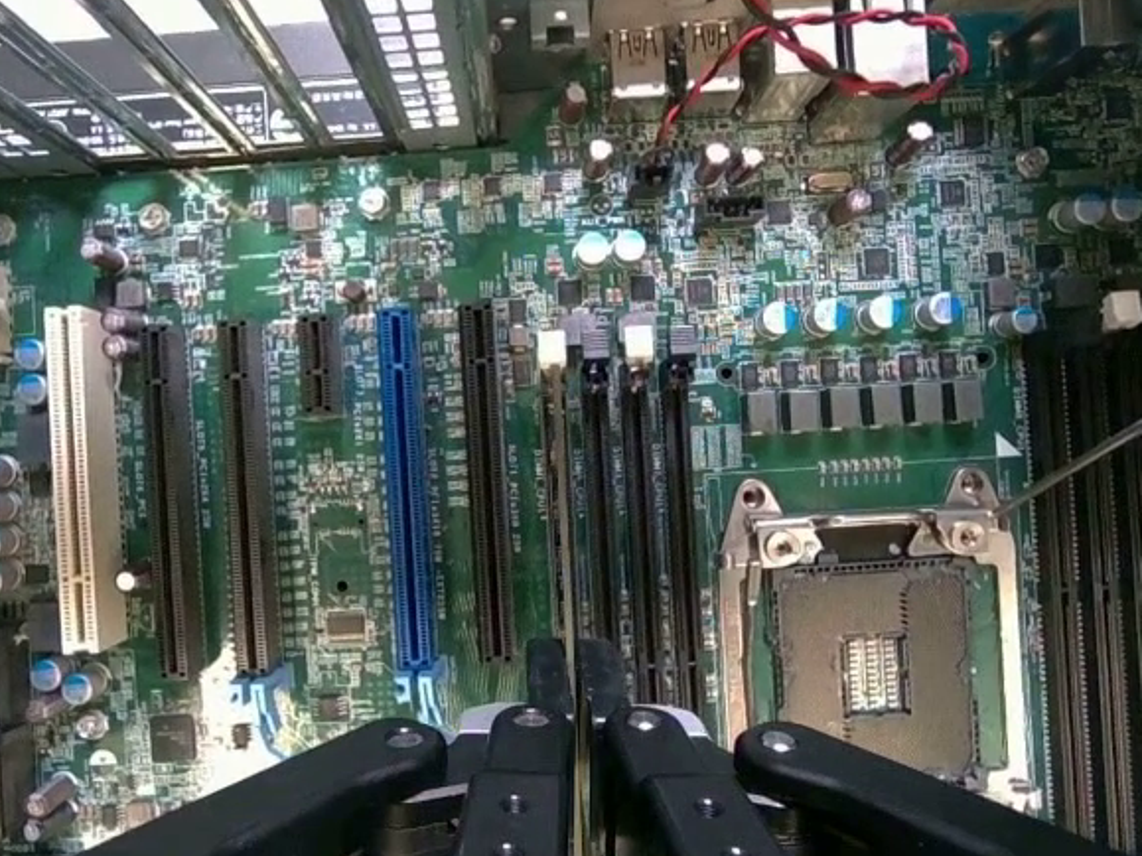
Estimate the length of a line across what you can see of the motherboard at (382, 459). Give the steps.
Actual size ≈ 26.5 cm
Edges: (18, 474), (1029, 433)
Size in the image = √((1029 - 18)² + (474 - 433)²) = 1012 px
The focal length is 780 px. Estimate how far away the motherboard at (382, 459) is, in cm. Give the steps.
Depth = focal length × actual size / size in the image = 780 × 26.5 / 1012 = 20.4 cm
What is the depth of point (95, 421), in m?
0.195
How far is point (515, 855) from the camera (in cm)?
7.7
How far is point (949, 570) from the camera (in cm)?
19.7
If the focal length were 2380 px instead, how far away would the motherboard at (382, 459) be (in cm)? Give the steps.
Depth = focal length × actual size / size in the image = 2380 × 26.5 / 1012 = 62.3 cm
